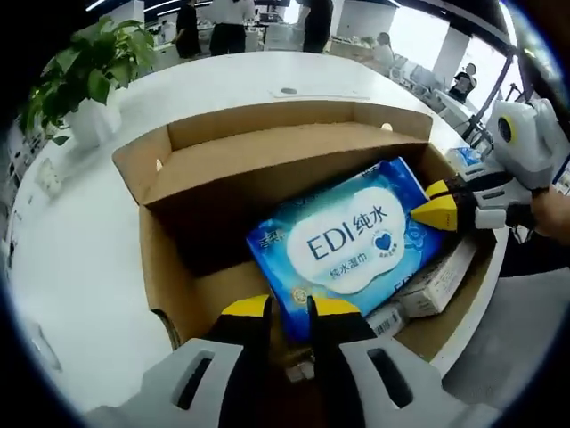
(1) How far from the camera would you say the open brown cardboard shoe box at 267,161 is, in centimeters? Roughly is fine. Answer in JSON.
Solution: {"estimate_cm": 12}
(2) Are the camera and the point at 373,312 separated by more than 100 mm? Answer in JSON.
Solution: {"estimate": true}
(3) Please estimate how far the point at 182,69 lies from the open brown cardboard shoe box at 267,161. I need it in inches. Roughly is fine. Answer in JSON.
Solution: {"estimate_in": 30}
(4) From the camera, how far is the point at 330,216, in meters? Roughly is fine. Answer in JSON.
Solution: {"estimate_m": 0.14}
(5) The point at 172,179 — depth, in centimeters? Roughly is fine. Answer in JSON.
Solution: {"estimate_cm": 11}
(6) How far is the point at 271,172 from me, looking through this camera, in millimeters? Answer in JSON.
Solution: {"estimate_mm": 119}
